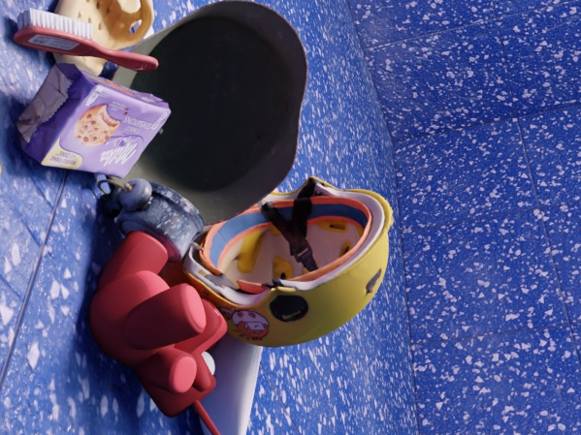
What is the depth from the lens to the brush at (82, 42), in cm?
90.9
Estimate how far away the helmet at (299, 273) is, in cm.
101.1
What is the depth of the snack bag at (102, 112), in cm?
89.0
